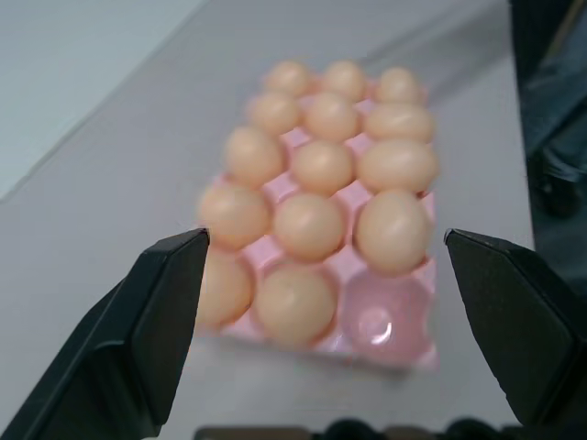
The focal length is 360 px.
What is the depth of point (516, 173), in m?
0.25
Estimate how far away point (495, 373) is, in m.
0.08
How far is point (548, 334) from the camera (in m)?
0.07
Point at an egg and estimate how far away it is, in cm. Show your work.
Position in the image: (394, 225)
Edges: (370, 200), (417, 264)
Span in pixels = √((417 − 370)² + (264 − 200)²) = 79 px
Real span ≈ 4.1 cm
Distance from the camera = focal length × real span / span in pixels = 360 × 4.1 / 79 = 18.7 cm
